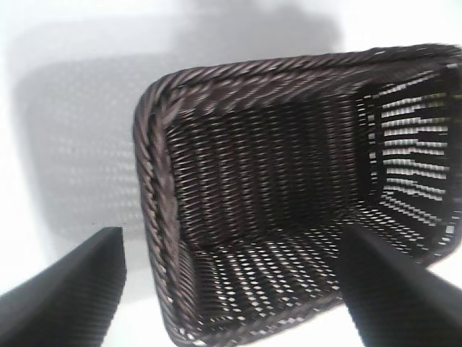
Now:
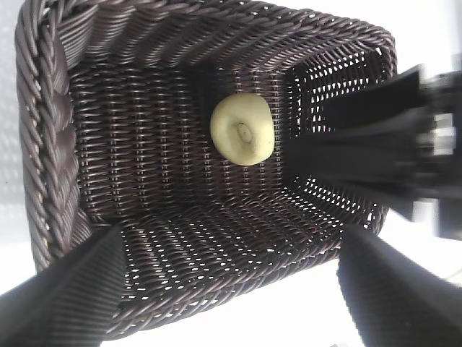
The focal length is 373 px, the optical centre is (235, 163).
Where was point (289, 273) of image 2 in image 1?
hidden
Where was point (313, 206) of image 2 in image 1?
[391, 219]
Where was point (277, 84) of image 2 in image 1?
[347, 104]
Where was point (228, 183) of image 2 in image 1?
[304, 204]
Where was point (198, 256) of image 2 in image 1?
[282, 279]
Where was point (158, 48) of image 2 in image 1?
[234, 103]
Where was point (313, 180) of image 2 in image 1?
[389, 193]
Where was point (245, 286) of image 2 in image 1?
[328, 305]
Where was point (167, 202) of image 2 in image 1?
[251, 227]
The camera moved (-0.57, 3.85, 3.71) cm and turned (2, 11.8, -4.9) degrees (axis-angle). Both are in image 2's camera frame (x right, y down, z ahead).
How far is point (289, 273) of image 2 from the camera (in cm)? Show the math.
In image 1: hidden, so can't triangulate
Depth ≈ 27.3 cm
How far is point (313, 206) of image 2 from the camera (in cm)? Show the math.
In image 1: (391, 219)
Lens distortion: small
Corrected for the turn = (391, 219) rotated by (-2, -11.8, 4.9) degrees = (302, 238)
Shift in y = 238 - 206 = 32 px
Pixels from centre = 238 - 163 = 75 px
Depth = (focal length × move down - pixels from centre × move ahead) / shift = (373 × 3.85 - 75 × 3.71) / 32 = (1436.05 - 278.25) / 32 = 1157.8 / 32 = 36.2 cm
